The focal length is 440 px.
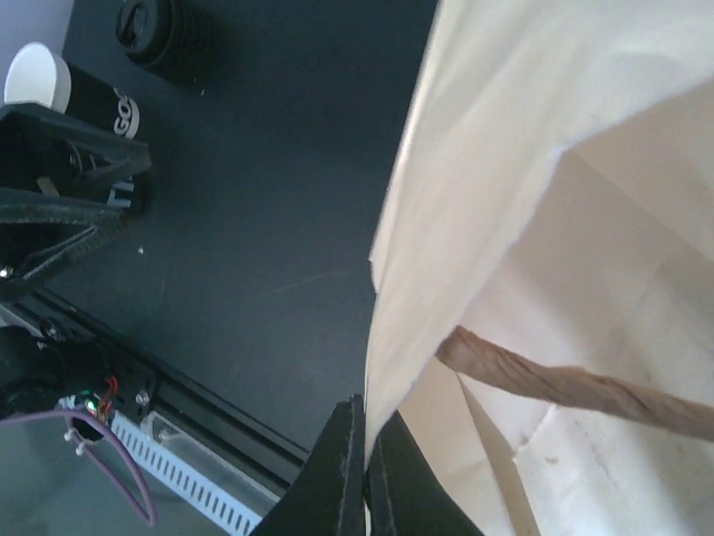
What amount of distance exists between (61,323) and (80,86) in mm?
302

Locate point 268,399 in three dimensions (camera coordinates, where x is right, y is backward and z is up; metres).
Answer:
(-0.087, -0.449, -0.133)

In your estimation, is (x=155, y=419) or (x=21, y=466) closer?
(x=155, y=419)

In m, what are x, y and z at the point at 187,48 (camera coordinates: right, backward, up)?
(-0.178, -0.469, 0.239)

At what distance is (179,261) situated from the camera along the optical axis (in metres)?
0.505

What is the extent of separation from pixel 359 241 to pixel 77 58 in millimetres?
499

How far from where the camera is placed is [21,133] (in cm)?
26.6

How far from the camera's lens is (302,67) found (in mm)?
443

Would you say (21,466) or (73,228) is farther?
(21,466)

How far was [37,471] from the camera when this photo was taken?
60.3 centimetres

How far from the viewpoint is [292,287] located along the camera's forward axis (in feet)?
1.446

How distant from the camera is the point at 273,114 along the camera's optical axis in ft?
1.495

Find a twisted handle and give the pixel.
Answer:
(558, 385)

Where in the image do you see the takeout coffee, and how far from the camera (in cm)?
[169, 38], 45.1 cm

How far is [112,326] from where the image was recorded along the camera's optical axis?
1.799ft

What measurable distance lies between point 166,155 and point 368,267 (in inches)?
11.51

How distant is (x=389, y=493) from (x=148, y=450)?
54.4 centimetres

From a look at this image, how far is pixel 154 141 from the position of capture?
0.525m
